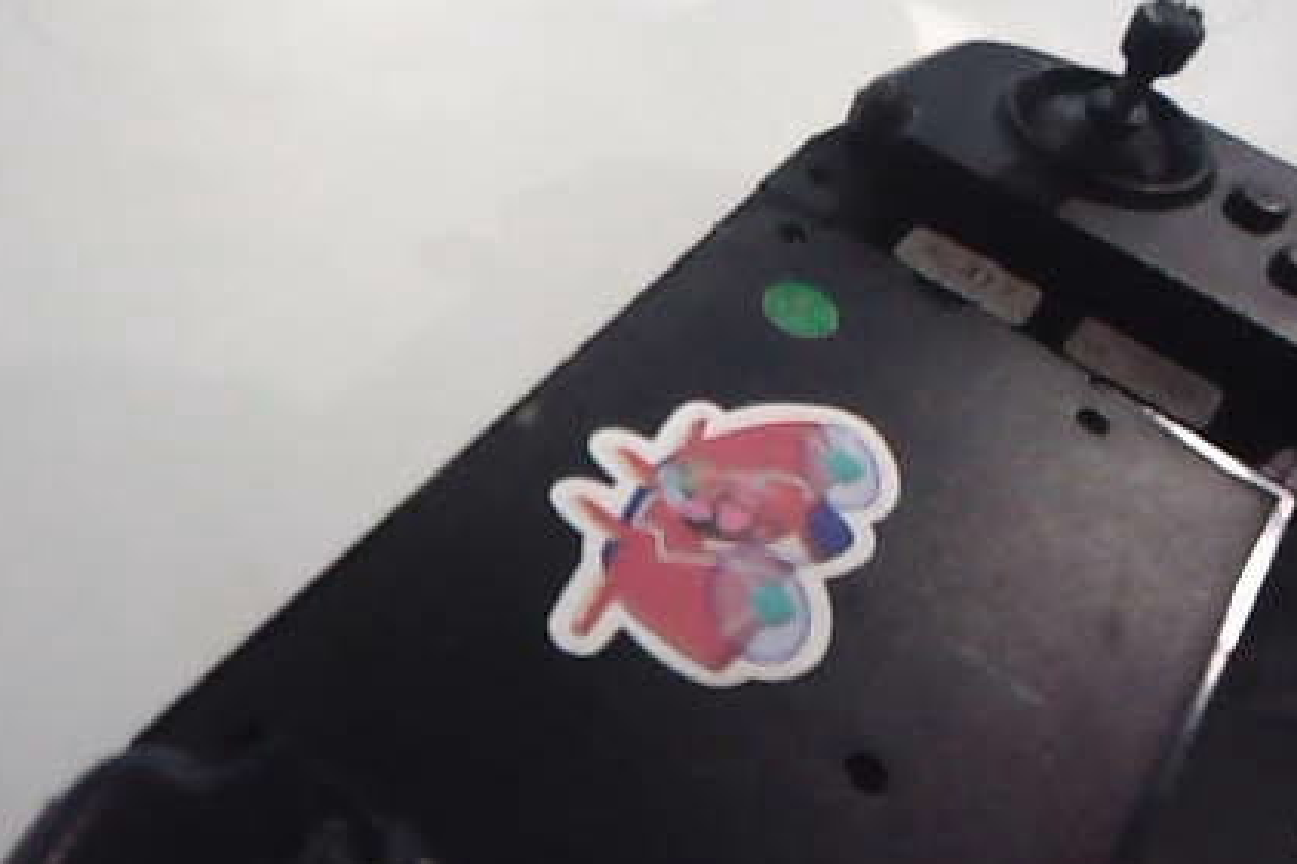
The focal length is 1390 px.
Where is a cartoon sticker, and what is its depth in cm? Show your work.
Position in the image: (720, 524)
Opposite edges: (580, 538), (875, 548)
Apparent span = sqrt((875 - 580)^2 + (548 - 538)^2) = 295 px
True span: about 3.5 cm
Depth = focal length * true span / apparent span = 1390 * 3.5 / 295 = 16.5 cm
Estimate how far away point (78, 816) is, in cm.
10.8
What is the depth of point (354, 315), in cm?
19.9
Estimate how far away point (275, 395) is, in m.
0.187
